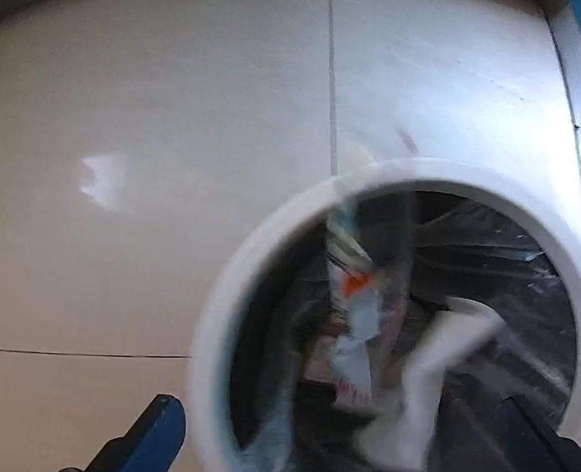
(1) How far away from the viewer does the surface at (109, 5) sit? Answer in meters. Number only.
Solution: 0.481
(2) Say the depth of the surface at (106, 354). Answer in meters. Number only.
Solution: 0.434
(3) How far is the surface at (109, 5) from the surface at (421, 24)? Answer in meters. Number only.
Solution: 0.493
